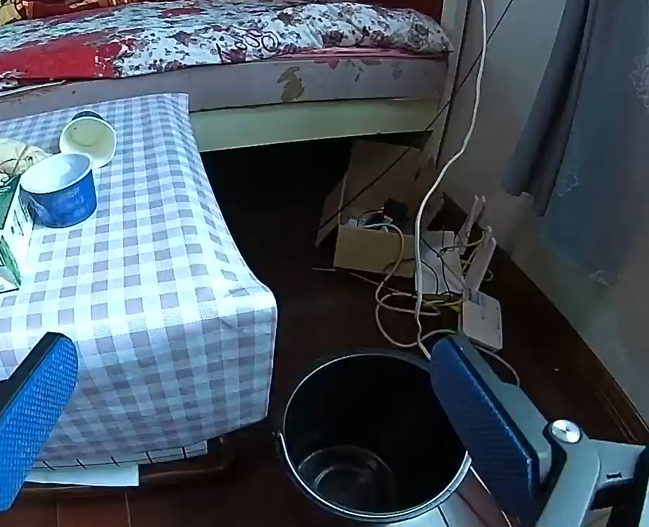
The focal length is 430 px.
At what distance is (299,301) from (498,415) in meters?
0.868

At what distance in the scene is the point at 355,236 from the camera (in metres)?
0.980

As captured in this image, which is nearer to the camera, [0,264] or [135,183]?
[0,264]

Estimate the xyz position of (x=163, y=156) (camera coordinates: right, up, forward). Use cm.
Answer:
(-20.2, 13.4, 50.2)

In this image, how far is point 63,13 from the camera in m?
1.107

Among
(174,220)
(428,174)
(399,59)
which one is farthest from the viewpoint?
(428,174)

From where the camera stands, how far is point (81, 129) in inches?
17.27

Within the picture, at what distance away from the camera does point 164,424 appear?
16.25 inches

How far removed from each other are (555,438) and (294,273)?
943mm

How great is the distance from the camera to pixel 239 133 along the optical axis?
2.908 feet

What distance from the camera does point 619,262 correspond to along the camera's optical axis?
576mm

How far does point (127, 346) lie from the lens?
313 mm

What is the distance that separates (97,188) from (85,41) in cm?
50.8

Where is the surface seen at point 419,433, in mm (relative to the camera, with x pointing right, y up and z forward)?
(145, -248, 584)

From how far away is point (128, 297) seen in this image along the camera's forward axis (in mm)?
320

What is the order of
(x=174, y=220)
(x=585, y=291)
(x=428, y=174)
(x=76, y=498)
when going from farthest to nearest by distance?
(x=428, y=174)
(x=585, y=291)
(x=76, y=498)
(x=174, y=220)

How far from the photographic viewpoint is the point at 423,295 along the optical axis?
0.966 meters

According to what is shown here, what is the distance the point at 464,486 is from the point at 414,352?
0.304m

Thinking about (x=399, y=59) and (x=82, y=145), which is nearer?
(x=82, y=145)

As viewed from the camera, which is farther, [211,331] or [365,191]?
[365,191]

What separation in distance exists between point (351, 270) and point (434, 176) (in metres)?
0.330

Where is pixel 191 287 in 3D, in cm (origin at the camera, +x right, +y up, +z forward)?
(-10.8, -2.0, 33.8)

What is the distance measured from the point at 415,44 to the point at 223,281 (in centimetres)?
81.7
